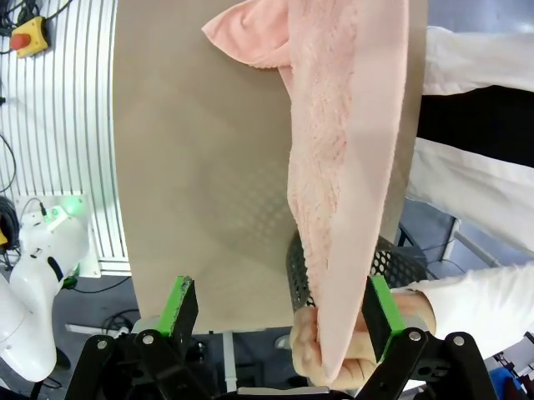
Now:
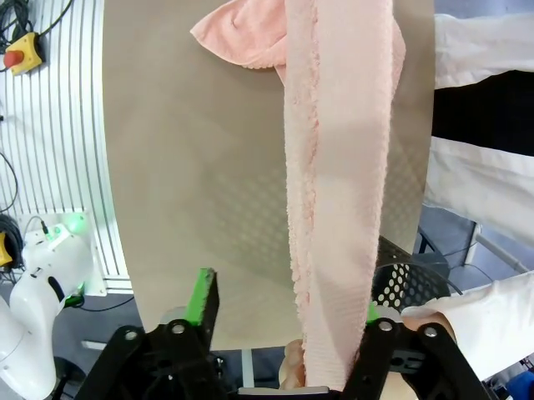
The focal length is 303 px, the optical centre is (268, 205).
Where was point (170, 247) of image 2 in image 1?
[170, 230]
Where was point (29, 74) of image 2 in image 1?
[34, 58]
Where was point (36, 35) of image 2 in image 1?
[43, 19]
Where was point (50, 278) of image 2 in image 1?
[49, 259]
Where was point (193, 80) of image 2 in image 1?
[201, 74]
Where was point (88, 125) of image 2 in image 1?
[91, 110]
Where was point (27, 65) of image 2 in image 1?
[33, 49]
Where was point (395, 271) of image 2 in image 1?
[377, 259]
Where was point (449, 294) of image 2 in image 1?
[427, 279]
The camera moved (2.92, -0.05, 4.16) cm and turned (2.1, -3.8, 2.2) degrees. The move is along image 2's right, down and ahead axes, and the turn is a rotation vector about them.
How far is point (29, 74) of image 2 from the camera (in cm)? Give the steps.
Match in image 1: (34, 58)
Lens distortion: too large to triangulate
Depth by eye ≈ 50.3 cm
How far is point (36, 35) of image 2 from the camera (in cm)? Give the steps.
Match in image 1: (43, 19)
Lens distortion: too large to triangulate
Depth by eye ≈ 45.4 cm
